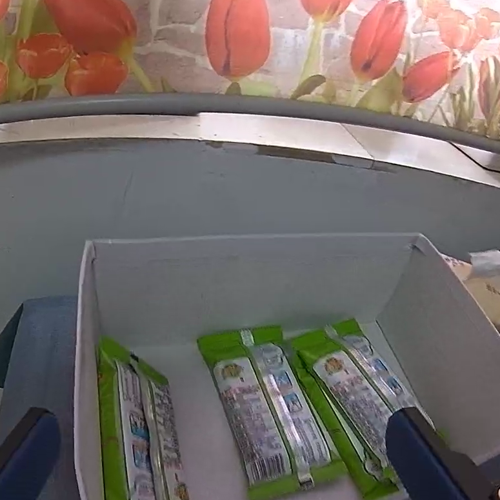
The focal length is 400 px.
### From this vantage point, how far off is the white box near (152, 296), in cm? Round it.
31cm or so.

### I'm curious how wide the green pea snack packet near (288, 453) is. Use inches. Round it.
3in, roughly.

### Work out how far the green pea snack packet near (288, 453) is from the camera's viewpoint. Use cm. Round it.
It's about 27cm away.

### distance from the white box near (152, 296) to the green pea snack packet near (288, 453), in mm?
That's roughly 158mm.

